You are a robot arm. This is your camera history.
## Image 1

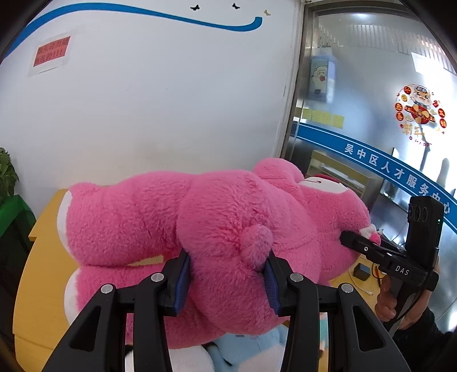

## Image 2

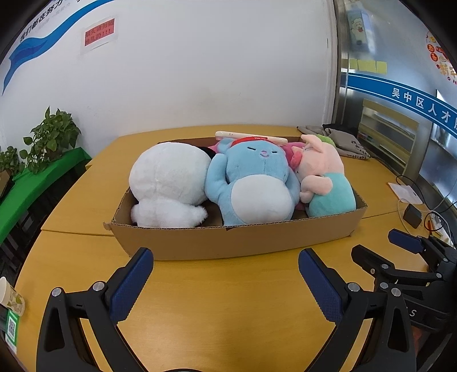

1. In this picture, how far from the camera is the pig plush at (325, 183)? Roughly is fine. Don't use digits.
Twenty-six centimetres
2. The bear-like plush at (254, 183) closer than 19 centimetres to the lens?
No
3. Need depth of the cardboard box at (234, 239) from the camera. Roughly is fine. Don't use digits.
Twenty-four centimetres
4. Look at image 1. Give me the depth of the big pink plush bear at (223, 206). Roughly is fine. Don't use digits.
Eleven centimetres
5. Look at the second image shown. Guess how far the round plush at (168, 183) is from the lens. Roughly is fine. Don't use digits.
Twenty-six centimetres
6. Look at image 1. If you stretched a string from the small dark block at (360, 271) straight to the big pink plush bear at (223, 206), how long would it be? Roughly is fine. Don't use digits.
Sixty-five centimetres
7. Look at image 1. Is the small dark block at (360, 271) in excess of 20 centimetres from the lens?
Yes
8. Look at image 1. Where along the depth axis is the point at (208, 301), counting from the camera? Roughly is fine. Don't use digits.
Eleven centimetres
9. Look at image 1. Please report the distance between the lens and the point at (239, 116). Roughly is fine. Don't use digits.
Eighty-nine centimetres
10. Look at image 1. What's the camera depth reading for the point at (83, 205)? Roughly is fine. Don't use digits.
Eleven centimetres
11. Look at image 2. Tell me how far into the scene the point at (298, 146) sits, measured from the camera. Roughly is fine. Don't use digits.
Thirty-seven centimetres
